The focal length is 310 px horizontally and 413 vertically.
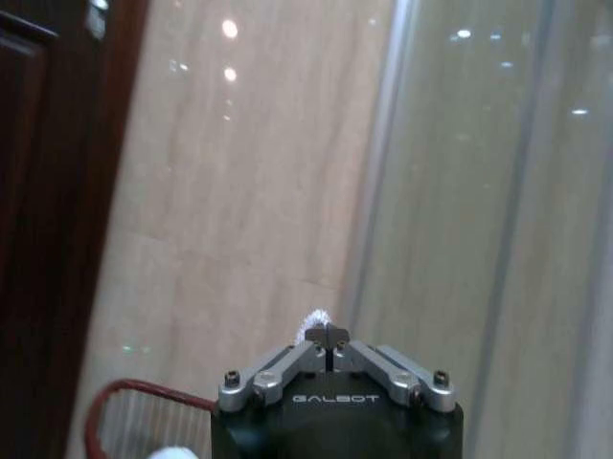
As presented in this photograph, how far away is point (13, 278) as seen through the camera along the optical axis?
0.666m

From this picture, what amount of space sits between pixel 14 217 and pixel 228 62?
0.524 m

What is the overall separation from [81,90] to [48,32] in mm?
103

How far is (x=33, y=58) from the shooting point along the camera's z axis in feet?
2.147

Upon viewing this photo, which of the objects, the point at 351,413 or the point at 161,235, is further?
the point at 161,235

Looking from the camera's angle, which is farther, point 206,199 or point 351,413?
point 206,199

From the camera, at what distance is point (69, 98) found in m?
0.678

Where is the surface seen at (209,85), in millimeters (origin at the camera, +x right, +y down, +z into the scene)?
(-232, -263, 719)

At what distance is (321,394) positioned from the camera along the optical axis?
0.134 m

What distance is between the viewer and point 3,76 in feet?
2.097

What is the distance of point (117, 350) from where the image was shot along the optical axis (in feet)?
2.261

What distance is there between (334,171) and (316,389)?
66.1 centimetres

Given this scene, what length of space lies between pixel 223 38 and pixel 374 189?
44.9cm

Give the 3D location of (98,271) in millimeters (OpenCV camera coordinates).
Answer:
(-452, 57, 661)

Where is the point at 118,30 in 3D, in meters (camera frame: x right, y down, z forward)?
(-0.404, -0.328, 0.652)

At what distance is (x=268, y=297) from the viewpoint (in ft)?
2.449

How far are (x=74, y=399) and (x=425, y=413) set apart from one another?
2.609ft

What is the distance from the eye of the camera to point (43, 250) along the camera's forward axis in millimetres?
680

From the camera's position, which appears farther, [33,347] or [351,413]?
[33,347]

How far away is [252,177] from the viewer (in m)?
0.739

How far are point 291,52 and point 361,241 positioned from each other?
1.275 feet
